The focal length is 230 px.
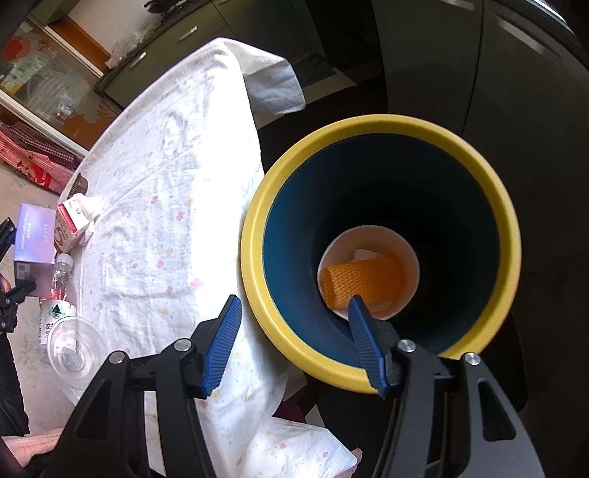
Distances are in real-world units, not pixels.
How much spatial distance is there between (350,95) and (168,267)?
47.48 inches

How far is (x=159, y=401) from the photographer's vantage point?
0.046 meters

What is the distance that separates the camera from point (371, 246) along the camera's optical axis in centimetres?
31.3

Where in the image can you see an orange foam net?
(362, 281)

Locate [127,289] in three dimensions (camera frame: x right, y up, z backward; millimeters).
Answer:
(-160, -48, -178)

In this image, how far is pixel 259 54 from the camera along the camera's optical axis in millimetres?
307

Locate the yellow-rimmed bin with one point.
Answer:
(499, 207)

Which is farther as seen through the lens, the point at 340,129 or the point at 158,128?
the point at 158,128

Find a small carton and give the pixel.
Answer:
[74, 222]

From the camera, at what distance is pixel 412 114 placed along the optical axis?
0.667 metres

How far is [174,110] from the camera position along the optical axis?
25.2 cm

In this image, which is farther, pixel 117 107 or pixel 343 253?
pixel 117 107

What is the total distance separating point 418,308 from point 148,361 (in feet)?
0.872

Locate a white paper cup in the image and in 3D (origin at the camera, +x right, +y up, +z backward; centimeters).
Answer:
[409, 260], at (15.0, -2.7, -27.8)

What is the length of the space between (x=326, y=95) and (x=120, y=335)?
1.300 m

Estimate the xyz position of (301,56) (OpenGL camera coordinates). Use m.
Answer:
(0.050, 1.216, -1.207)

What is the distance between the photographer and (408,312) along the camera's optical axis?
0.810 feet

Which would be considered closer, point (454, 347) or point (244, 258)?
point (454, 347)

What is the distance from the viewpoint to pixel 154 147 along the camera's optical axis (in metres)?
0.236

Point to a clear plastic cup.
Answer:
(74, 355)

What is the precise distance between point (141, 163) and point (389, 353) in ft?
1.021

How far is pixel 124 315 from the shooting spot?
6.75 inches
